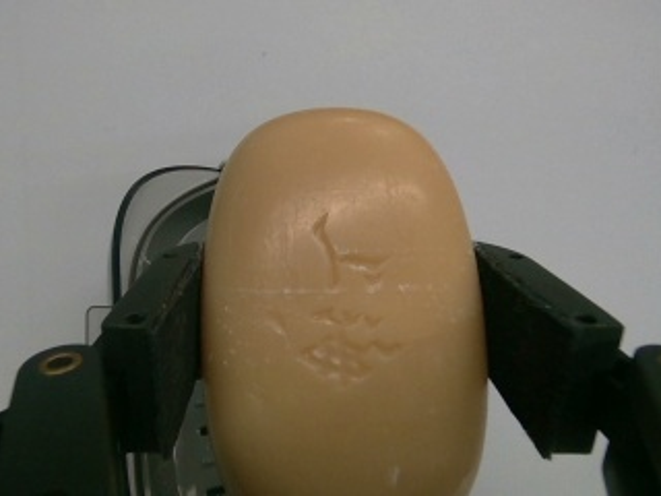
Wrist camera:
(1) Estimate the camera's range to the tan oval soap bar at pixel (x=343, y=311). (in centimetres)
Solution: 8 centimetres
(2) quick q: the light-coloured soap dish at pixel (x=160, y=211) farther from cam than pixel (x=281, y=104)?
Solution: nope
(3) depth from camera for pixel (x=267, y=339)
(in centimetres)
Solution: 8 centimetres
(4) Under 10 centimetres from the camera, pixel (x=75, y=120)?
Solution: nope
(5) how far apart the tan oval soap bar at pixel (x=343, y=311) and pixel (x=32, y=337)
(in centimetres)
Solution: 15 centimetres
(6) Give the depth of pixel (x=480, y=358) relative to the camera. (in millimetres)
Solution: 86 millimetres
